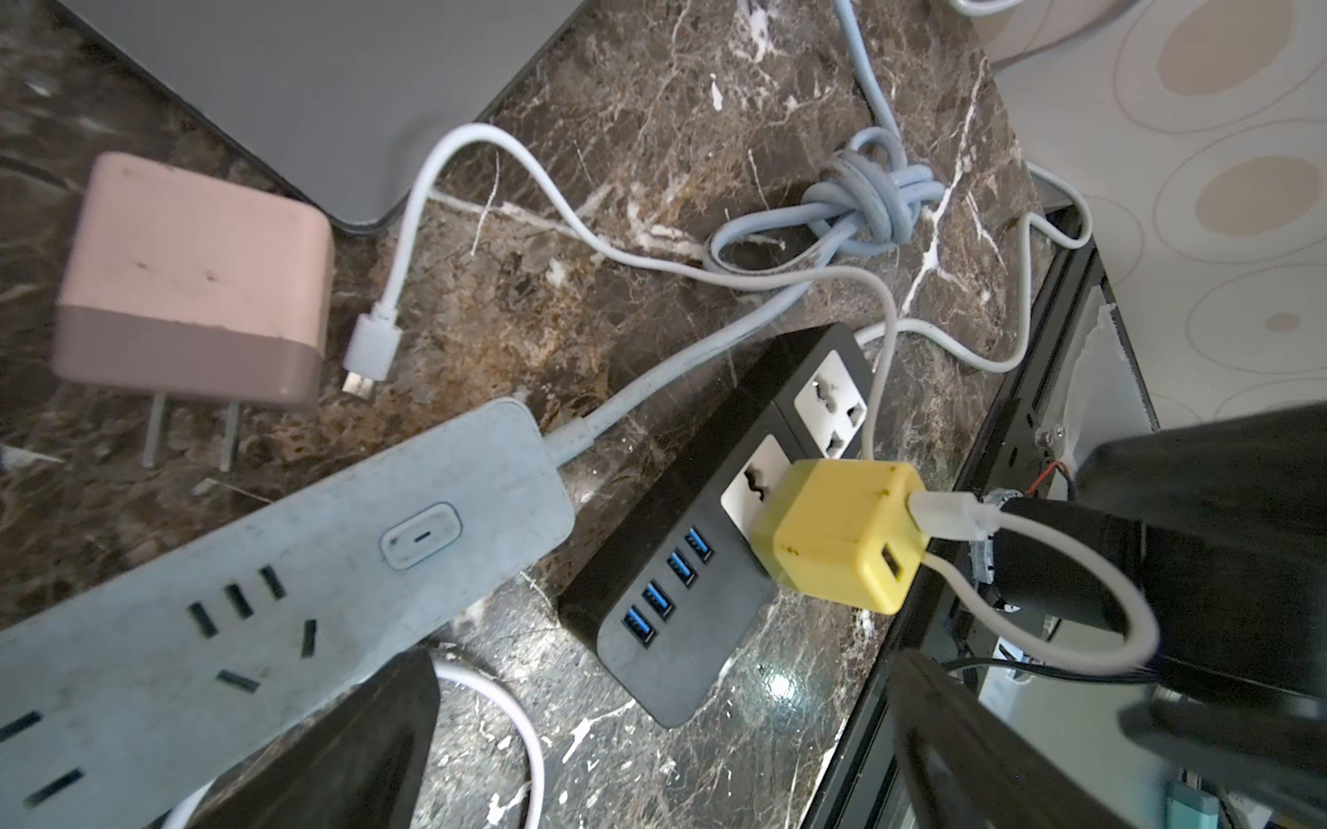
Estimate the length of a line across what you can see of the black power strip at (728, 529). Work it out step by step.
True size: about 15.6 cm
Edges: (611, 673), (867, 362)
Size in pixels = sqrt((867 - 611)^2 + (673 - 362)^2) = 403 px
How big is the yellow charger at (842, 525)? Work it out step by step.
True size: about 4.3 cm
Edges: (825, 598), (859, 460)
Size in pixels = sqrt((859 - 825)^2 + (598 - 460)^2) = 142 px
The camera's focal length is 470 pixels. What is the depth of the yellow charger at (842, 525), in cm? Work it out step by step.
Depth = focal length * true size / size in pixels = 470 * 4.3 / 142 = 14.2 cm
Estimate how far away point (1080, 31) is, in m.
0.354
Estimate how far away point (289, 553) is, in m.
0.104
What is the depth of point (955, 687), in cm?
8.0
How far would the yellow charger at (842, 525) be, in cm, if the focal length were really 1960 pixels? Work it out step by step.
Depth = focal length * true size / size in pixels = 1960 * 4.3 / 142 = 59.4 cm
